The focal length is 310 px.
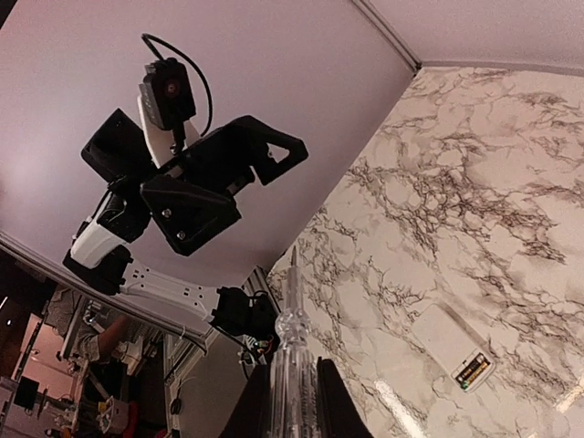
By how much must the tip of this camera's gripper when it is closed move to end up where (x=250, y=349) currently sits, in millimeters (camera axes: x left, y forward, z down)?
(81, 588, 256)

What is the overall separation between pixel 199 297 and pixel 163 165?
389 millimetres

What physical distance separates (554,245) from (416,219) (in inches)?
9.75

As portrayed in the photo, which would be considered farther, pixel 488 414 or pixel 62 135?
pixel 62 135

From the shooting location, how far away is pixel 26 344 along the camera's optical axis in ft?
9.014

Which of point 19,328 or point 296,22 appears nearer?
point 296,22

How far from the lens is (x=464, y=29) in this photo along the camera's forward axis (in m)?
0.515

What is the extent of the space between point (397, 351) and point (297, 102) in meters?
0.593

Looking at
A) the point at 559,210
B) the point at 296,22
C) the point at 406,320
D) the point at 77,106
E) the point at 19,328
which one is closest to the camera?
the point at 559,210

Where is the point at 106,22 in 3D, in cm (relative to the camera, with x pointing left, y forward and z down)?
(39.6, 52.9, -43.2)

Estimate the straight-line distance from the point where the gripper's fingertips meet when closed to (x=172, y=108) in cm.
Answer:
21.4

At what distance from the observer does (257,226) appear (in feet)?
2.687

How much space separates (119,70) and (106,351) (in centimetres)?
126.8

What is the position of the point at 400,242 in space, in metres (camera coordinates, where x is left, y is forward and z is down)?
(-0.200, 0.521, 0.044)

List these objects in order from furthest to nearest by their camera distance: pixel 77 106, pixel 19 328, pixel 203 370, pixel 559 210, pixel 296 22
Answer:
pixel 19 328 > pixel 203 370 > pixel 296 22 > pixel 77 106 > pixel 559 210

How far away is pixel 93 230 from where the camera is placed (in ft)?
1.298

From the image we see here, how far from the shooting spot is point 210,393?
717 millimetres

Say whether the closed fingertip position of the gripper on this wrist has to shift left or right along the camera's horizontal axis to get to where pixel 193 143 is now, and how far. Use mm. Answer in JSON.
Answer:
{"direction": "left", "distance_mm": 81}

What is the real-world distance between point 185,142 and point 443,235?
0.399 meters

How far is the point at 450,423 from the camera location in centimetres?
29.3

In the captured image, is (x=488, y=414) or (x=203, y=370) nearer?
(x=488, y=414)

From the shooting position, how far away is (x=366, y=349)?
459mm

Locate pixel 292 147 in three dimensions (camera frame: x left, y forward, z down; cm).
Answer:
(-0.6, 24.4, -5.5)

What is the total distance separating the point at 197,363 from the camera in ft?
2.784

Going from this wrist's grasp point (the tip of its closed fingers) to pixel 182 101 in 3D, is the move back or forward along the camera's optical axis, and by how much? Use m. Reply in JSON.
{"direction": "forward", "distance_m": 0.141}

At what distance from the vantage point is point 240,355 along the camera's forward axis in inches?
27.46

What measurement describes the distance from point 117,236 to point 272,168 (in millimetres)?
259
